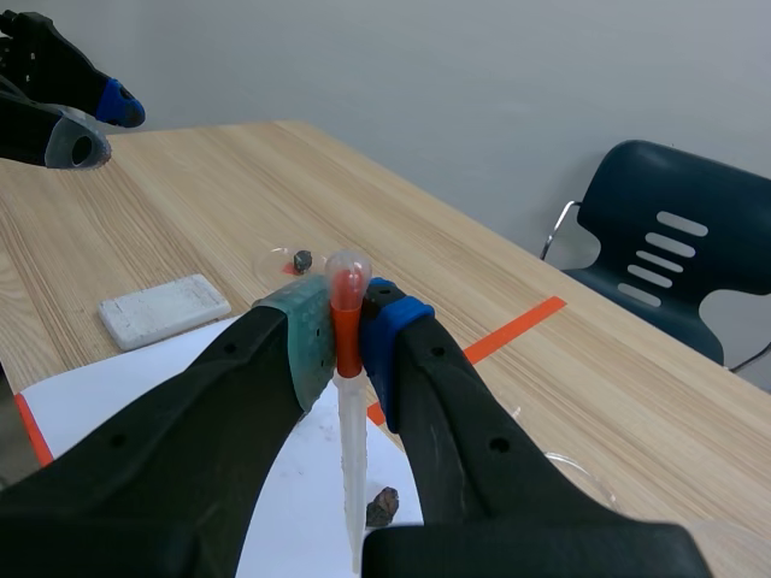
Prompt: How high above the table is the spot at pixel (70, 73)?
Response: 212 millimeters

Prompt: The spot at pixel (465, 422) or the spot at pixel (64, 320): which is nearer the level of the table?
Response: The spot at pixel (64, 320)

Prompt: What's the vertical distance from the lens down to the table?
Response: 317 millimeters

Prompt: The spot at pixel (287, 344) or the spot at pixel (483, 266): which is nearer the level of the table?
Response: The spot at pixel (483, 266)

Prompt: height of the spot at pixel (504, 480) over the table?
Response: 266 millimeters

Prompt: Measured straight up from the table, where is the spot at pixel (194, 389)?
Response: 256 millimeters

